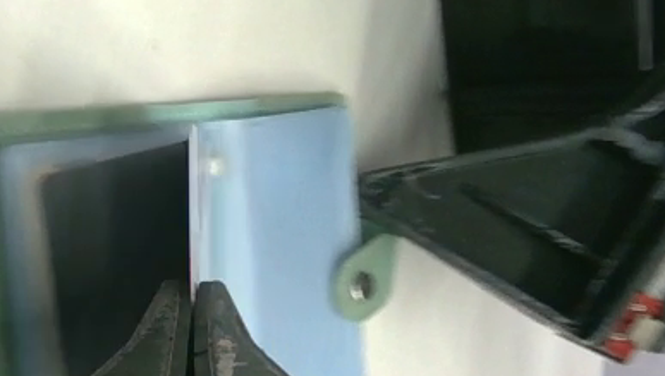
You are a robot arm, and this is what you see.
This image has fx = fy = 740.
| distance between the open card holder at (272, 220) and the spot at (339, 224) | 3.6cm |
| distance between the spot at (0, 48) and the spot at (97, 131) | 2.7cm |
| distance between the spot at (262, 151) and the spot at (425, 110) | 13.8cm |
| distance between the spot at (622, 311) and the spot at (390, 249) | 7.3cm |
| closest to lens, the spot at (390, 249) or the spot at (97, 131) | the spot at (97, 131) |
